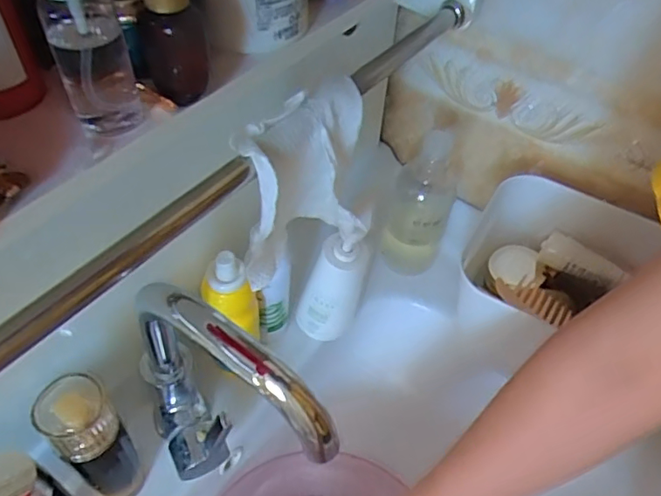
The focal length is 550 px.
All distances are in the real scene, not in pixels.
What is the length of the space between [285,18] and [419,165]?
0.328m

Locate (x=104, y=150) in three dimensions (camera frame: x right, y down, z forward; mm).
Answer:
(-99, -43, 240)

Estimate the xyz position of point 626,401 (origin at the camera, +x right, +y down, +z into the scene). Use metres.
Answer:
(0.184, 0.095, 0.342)

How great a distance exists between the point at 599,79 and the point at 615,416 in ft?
1.040

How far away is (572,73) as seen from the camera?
0.526m

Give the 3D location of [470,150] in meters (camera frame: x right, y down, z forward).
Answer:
(0.170, -0.119, 0.669)

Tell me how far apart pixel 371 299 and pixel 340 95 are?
0.290 metres

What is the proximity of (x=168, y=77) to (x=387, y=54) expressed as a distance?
249 mm

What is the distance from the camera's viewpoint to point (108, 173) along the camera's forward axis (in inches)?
9.54

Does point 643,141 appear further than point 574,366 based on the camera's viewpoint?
Yes

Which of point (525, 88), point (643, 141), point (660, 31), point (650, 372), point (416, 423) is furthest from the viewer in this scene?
point (416, 423)

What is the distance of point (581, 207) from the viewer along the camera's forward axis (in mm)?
576

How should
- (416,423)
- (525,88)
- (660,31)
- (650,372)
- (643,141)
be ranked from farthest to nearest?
(416,423)
(525,88)
(643,141)
(660,31)
(650,372)

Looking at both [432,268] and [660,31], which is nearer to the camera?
[660,31]

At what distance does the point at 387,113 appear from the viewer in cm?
70.0

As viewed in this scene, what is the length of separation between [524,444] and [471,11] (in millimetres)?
404

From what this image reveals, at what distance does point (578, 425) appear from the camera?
0.360m

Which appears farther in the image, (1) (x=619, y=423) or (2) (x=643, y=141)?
(2) (x=643, y=141)

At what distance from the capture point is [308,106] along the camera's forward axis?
1.277 ft

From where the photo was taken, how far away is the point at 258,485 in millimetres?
548

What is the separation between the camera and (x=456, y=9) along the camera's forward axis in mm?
525

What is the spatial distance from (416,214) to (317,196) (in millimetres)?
203

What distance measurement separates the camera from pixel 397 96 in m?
0.668
